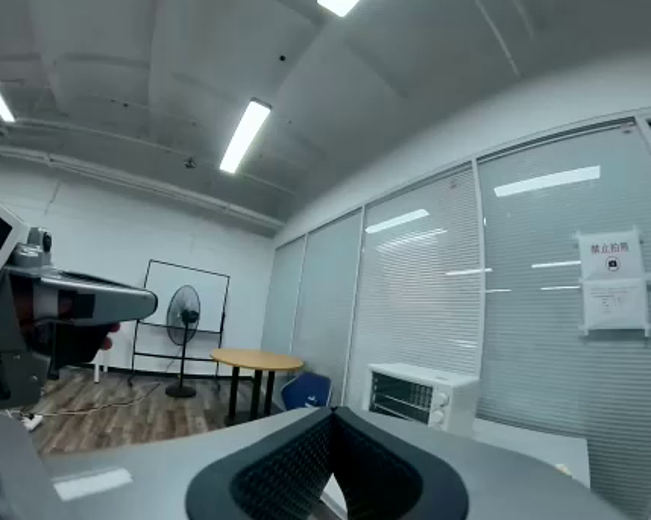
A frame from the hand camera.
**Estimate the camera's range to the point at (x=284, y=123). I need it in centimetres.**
about 284.0 centimetres

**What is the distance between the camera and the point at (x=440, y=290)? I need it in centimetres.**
about 133.4 centimetres

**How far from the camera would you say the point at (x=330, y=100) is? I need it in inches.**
about 95.6 inches

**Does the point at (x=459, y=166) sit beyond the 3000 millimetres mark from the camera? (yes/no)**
no

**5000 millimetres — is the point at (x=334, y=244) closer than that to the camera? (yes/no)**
yes

